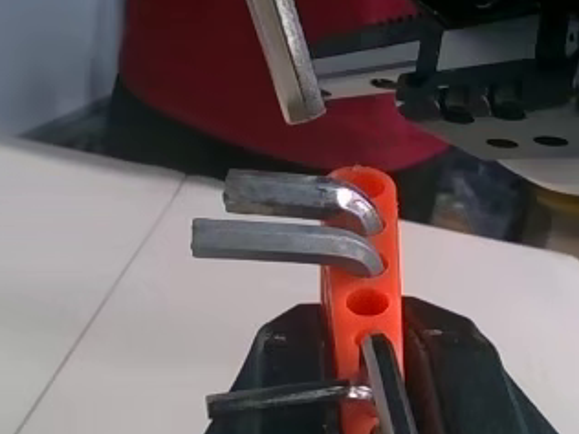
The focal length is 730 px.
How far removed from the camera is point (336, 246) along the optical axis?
7.8 centimetres

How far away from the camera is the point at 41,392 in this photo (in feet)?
1.20

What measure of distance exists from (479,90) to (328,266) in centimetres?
5.1

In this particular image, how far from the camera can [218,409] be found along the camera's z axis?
69mm

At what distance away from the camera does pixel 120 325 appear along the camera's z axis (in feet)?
1.42

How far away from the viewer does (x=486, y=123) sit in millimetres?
122

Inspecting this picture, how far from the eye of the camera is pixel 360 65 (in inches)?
5.39

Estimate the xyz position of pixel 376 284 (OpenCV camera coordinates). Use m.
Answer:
(0.010, 0.008, 0.082)

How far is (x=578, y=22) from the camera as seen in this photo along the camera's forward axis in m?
0.11

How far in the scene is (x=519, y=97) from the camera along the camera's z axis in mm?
113

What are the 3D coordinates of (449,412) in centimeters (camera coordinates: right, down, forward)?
(1.6, 1.9, 6.9)

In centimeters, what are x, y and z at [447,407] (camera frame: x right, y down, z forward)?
(1.6, 1.9, 7.0)

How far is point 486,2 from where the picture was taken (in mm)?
117
